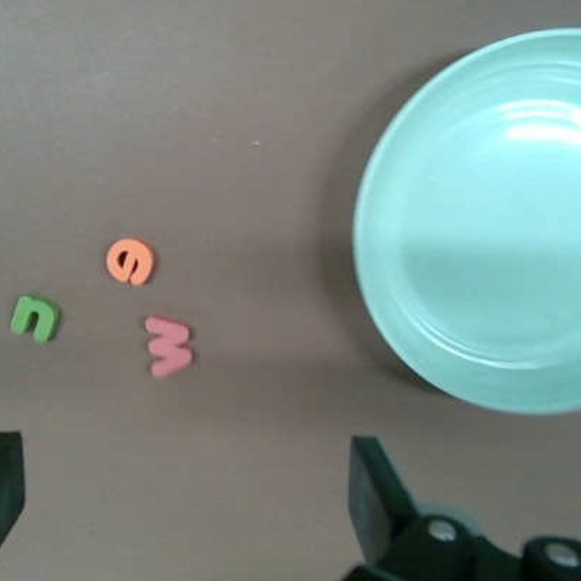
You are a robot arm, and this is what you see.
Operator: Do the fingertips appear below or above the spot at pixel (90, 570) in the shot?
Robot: above
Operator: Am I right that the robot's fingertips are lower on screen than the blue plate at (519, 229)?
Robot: yes
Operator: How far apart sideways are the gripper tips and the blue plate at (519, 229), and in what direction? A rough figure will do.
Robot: 17 centimeters to the right
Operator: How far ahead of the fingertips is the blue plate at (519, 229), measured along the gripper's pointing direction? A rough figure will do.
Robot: 15 centimeters
